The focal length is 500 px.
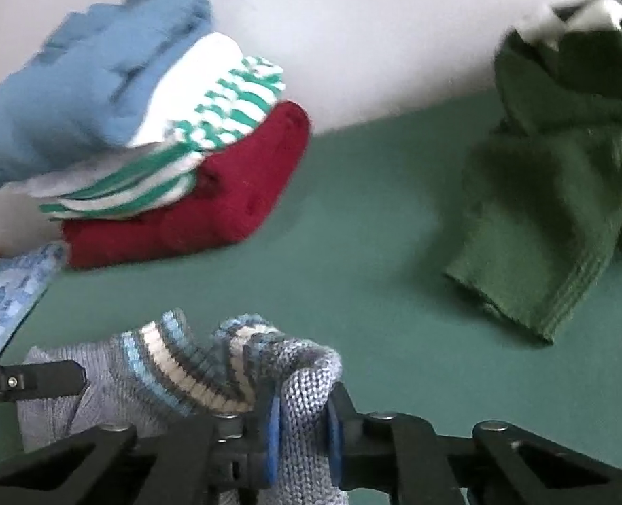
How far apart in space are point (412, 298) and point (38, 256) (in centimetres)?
66.0

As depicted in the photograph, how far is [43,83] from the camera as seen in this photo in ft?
1.049

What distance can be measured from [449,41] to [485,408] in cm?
28.3

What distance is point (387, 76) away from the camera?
1.313 ft

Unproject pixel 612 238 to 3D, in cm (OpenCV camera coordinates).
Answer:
(13.8, -0.7, 20.1)

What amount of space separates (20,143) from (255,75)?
0.200 metres

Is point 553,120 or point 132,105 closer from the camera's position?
point 553,120

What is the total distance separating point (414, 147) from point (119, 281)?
0.978 feet

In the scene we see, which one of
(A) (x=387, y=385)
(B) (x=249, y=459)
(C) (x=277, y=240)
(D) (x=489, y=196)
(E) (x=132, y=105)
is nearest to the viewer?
(B) (x=249, y=459)

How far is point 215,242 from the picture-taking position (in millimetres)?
391

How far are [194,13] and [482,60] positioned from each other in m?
0.232

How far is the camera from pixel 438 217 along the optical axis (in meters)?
0.295

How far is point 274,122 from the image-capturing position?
40.6 centimetres

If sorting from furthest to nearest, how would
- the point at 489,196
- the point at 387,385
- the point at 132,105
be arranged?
1. the point at 132,105
2. the point at 489,196
3. the point at 387,385

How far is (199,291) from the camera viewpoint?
37.4 cm

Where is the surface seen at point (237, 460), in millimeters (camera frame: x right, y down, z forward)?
(-13, 38, 85)

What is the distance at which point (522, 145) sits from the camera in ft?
0.825

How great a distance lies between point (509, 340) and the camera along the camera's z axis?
0.211 m

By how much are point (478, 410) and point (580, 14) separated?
20.0 cm

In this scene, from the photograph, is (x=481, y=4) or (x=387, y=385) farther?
(x=481, y=4)

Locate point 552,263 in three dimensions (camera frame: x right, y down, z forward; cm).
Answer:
(11.3, 0.5, 21.7)

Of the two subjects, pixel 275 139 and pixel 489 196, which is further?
pixel 275 139

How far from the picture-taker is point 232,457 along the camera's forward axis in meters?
0.085
